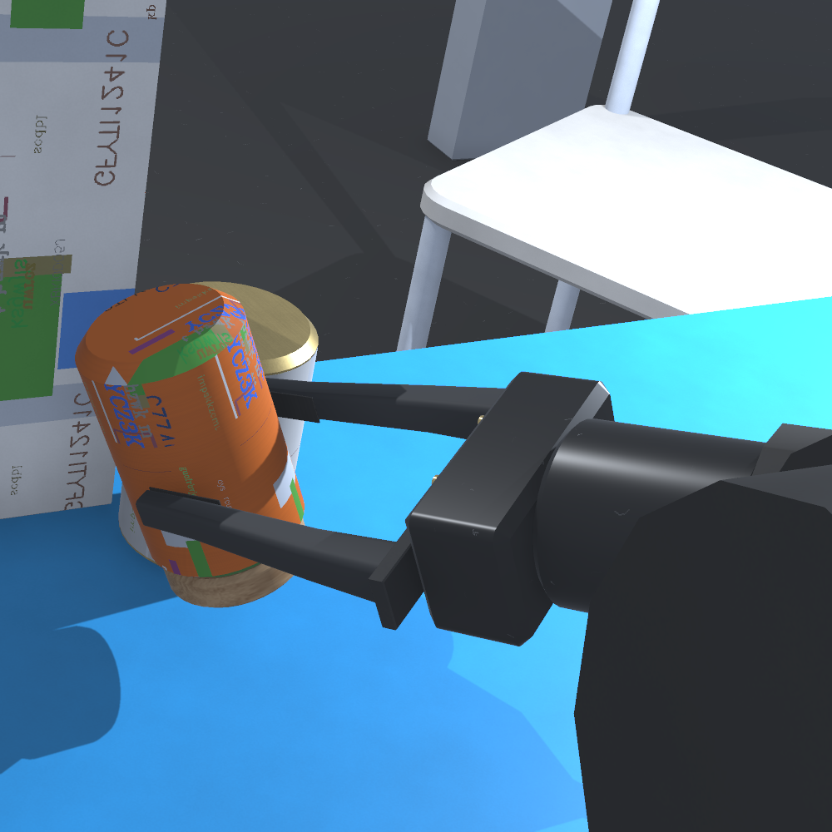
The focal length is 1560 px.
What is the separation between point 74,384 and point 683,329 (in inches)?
17.46

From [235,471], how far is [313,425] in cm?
22.9

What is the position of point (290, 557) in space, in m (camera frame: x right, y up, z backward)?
(-0.042, -0.047, -0.524)

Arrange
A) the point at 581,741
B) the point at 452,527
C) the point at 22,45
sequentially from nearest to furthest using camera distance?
the point at 581,741, the point at 452,527, the point at 22,45

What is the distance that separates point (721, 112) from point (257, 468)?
2.893 metres

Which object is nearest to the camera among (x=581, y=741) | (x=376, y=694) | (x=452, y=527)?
(x=581, y=741)

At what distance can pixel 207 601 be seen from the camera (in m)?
0.603

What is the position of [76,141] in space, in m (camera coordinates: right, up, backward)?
(-0.131, 0.106, -0.602)

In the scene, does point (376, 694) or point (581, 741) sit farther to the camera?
point (376, 694)

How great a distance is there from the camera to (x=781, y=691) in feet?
0.760

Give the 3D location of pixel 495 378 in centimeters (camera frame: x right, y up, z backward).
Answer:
(4.5, 2.1, -87.7)

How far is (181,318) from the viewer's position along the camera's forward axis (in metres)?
0.562

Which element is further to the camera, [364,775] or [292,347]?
[292,347]

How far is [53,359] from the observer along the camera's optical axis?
65.1 centimetres

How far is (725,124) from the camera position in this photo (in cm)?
324.3

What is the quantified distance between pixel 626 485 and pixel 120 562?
0.279 m

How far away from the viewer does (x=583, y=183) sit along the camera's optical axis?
5.127ft

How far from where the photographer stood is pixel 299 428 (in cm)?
66.3

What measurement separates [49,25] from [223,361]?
0.466 feet

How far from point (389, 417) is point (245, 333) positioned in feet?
0.211

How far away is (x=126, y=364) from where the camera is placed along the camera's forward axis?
545 mm

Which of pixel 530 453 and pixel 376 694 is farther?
pixel 376 694

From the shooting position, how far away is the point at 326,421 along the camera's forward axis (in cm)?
80.4
